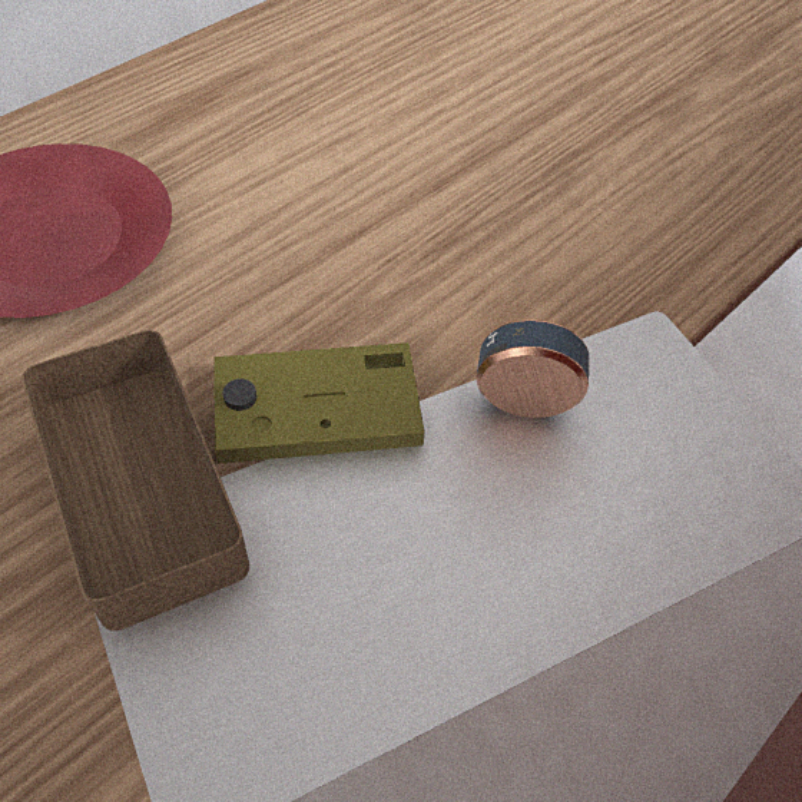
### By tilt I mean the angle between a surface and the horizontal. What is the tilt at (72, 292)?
16 degrees

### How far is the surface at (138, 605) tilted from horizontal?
90 degrees

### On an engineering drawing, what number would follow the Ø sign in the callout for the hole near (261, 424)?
0.015 m

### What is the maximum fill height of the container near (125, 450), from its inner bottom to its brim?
0.048 m

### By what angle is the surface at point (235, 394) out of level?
0 degrees

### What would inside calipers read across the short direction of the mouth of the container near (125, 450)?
0.101 m

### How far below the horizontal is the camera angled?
54 degrees

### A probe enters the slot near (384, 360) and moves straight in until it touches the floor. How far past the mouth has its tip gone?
0.013 m

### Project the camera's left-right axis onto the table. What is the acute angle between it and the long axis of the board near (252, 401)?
8 degrees

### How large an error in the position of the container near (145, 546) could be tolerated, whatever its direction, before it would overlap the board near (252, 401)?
0.006 m

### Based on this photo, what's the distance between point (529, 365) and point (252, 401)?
0.212 m

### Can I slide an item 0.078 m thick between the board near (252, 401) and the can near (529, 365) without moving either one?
No

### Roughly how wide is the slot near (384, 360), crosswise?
0.015 m

